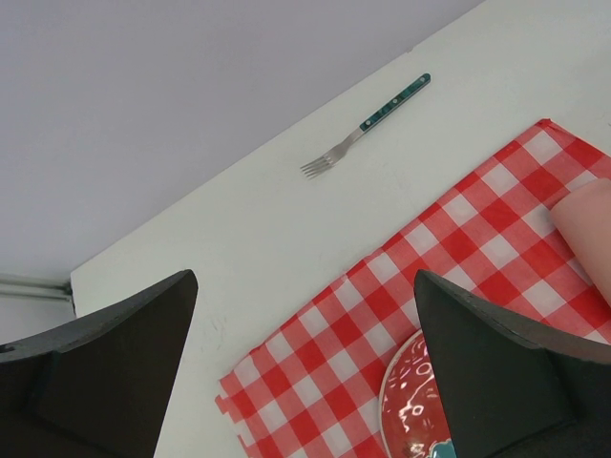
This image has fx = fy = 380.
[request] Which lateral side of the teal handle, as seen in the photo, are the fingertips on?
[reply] Left
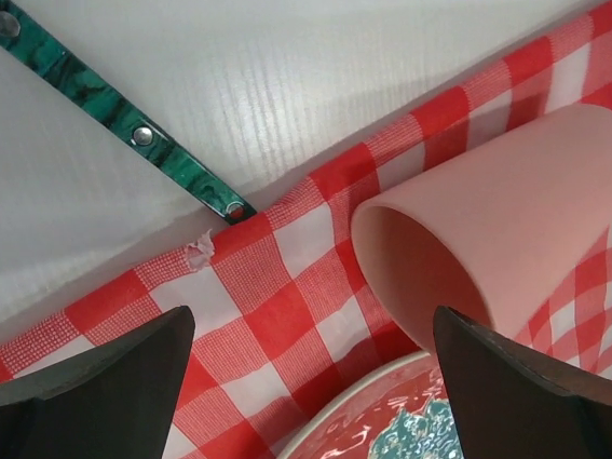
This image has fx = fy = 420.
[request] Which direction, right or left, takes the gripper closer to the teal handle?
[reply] Left
